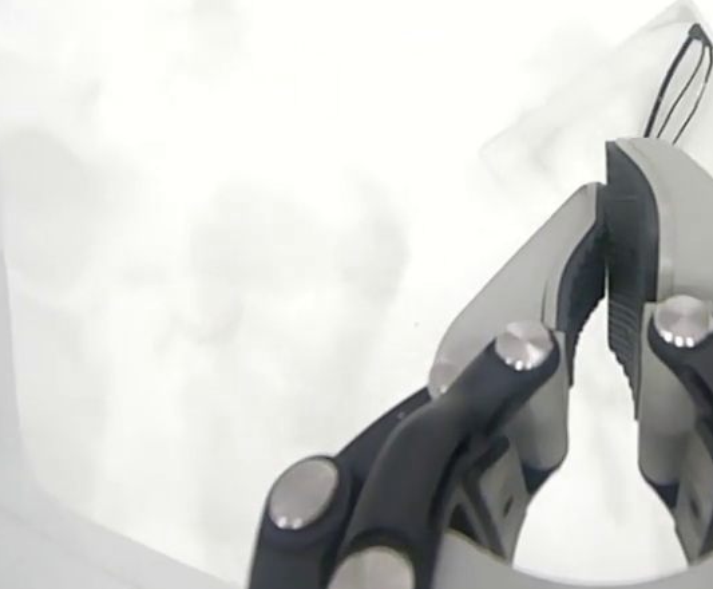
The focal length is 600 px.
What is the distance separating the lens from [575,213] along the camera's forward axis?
10.1cm

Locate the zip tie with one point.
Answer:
[681, 78]

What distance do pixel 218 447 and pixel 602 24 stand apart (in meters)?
0.32

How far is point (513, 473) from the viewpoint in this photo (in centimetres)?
8.5

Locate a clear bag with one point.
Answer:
[569,99]

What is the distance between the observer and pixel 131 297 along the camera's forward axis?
43.2 centimetres

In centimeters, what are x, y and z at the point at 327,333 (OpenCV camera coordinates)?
(-1.0, 1.8, 34.3)

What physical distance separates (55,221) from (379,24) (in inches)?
10.38

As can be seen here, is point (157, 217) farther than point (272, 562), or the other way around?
point (157, 217)

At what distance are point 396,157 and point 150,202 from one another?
169 mm

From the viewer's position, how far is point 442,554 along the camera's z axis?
0.230ft

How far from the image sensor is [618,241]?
0.09m

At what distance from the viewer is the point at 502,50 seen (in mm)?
235

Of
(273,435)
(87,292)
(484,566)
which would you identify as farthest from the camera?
(87,292)

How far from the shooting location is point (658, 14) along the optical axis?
18.9cm

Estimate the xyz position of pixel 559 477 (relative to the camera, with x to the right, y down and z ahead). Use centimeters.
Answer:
(9.1, 8.4, 27.6)

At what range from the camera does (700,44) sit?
18.2 cm

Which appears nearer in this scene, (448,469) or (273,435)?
(448,469)

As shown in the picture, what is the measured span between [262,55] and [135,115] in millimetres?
98
